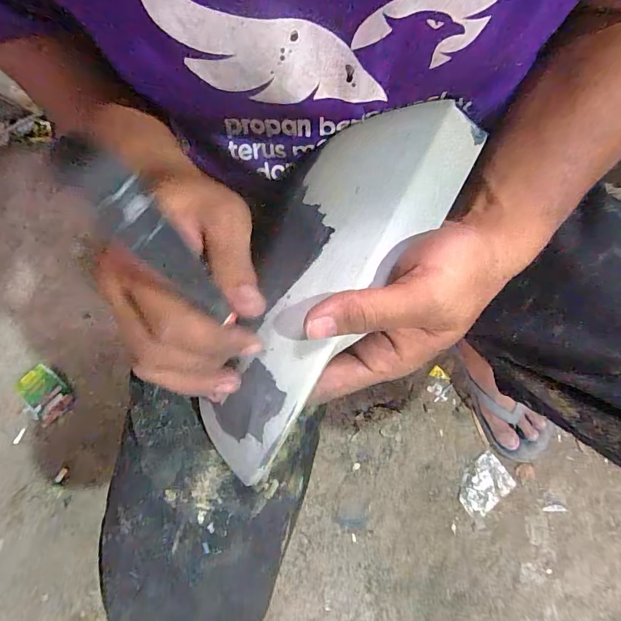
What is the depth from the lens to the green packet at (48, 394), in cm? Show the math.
Opposite edges: (30, 368), (62, 416)
True size across the view ≈ 10.2 cm
Size in pixels = √((62 - 30)² + (416 - 368)²) = 58 px
Focal length ≈ 400 px
Depth = focal length × true size / size in pixels = 400 × 10.2 / 58 = 70.3 cm
